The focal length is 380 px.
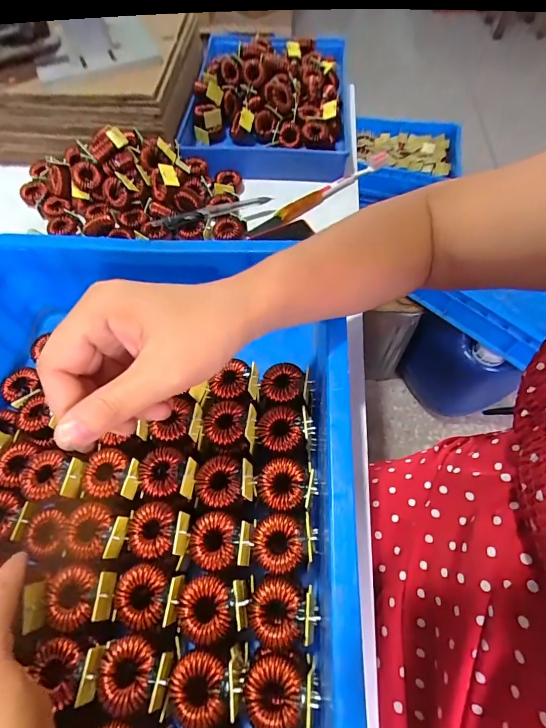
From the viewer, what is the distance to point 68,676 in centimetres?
21.5

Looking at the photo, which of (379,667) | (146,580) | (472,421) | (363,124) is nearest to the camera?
(146,580)

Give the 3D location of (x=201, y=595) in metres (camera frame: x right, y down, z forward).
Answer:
(-0.044, 0.144, 0.235)

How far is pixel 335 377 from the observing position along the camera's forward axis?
0.876ft

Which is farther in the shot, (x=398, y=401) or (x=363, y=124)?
(x=363, y=124)

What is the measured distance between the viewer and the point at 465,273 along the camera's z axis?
282 millimetres

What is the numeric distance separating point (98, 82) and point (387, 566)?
659 millimetres

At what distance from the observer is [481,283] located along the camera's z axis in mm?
290

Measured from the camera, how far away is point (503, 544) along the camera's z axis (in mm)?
299

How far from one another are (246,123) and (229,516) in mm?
525

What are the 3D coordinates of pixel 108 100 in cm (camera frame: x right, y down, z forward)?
(-19.5, -31.2, 44.6)

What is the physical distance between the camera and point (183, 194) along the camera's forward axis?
1.473 ft

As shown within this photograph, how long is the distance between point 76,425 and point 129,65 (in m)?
0.51

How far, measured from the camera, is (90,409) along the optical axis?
17.3 cm

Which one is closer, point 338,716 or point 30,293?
point 338,716

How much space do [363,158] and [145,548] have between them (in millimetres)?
1303

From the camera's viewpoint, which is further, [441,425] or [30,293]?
[441,425]

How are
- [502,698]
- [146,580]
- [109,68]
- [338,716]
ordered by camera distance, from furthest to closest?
[109,68]
[502,698]
[146,580]
[338,716]

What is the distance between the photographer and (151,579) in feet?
0.79

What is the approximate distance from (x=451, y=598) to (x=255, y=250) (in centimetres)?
34.4

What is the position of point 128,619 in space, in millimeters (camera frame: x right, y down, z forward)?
(-89, 158, 232)

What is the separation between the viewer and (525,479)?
0.27m

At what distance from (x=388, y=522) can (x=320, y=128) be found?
49.7cm
